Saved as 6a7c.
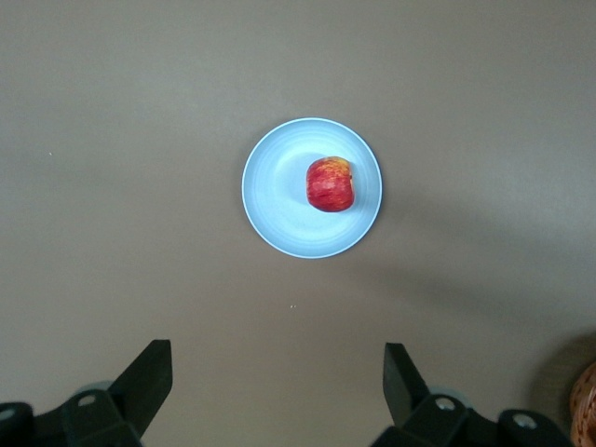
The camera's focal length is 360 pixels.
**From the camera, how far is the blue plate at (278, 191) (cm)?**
53.6 cm

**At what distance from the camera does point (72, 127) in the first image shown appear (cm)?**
55.9 cm

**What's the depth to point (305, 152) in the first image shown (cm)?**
52.2 cm

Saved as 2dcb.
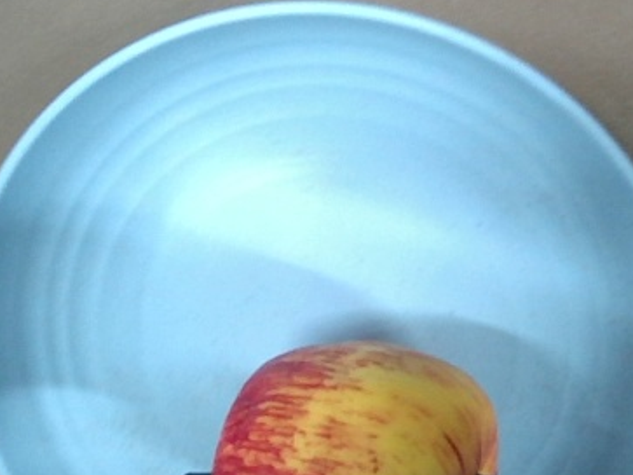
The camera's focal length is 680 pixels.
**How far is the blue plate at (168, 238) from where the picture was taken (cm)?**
19.8 cm

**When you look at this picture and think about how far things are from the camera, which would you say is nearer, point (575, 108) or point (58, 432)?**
point (575, 108)

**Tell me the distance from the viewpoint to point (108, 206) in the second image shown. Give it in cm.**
19.4 cm

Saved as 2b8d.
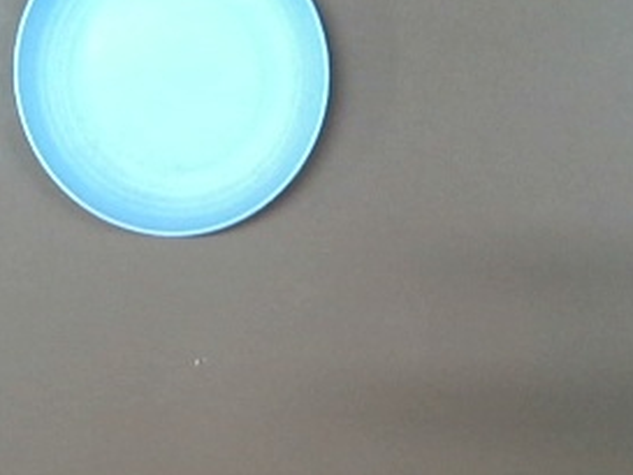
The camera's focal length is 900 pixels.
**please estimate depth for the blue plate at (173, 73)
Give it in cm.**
58.7 cm

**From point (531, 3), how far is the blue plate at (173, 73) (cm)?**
23.3 cm

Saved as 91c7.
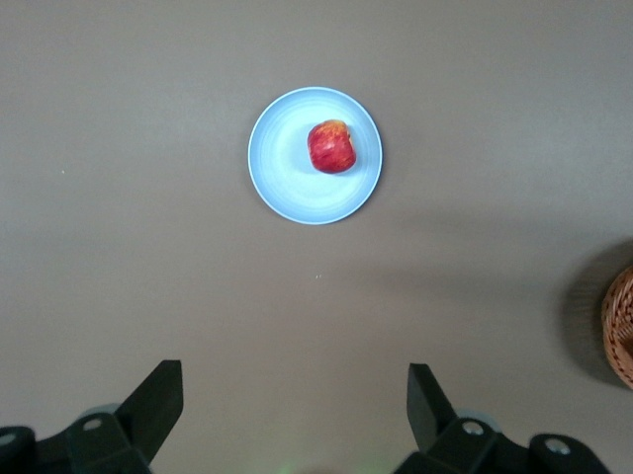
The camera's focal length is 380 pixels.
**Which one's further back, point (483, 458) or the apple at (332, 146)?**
the apple at (332, 146)

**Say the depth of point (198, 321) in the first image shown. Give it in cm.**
59.8 cm

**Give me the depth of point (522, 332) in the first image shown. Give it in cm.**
54.5 cm

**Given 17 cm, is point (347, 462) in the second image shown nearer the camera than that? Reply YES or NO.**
YES

